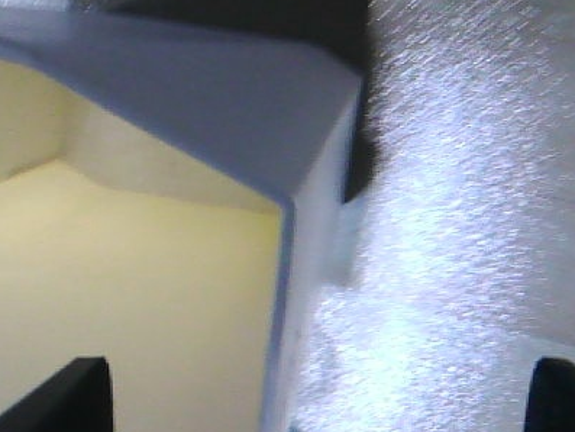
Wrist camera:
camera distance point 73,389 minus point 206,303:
-34.0 cm
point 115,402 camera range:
33.5 cm
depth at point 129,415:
32.7 cm
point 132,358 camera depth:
36.5 cm
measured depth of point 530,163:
59.0 cm
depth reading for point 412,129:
58.6 cm
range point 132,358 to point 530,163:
37.8 cm
